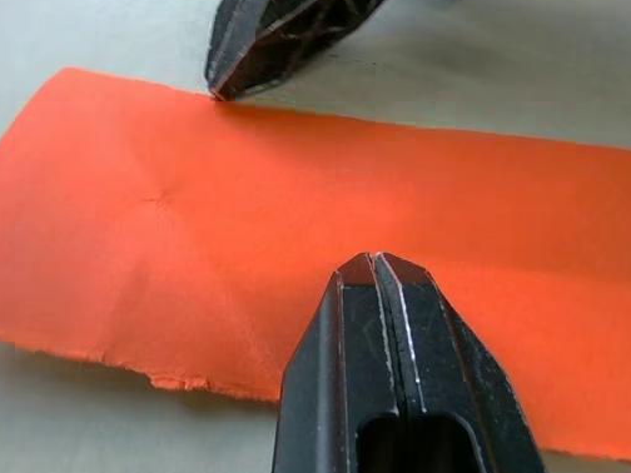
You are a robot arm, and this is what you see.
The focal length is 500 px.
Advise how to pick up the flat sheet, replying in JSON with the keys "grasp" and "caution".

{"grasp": "pinch it by an edge", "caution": "pull gently so it doesn't tear"}

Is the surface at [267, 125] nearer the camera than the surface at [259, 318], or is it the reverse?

the surface at [259, 318]

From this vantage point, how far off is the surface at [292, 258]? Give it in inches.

around 3.9 in

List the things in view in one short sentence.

A flat orange sheet lies on a pale surface, with a dark gripper at the bottom and another dark, pointed object at the top.

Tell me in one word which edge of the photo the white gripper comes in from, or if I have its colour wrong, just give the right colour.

Black

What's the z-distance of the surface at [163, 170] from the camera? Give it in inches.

around 4.4 in

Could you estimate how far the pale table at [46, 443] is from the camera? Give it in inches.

around 3.4 in

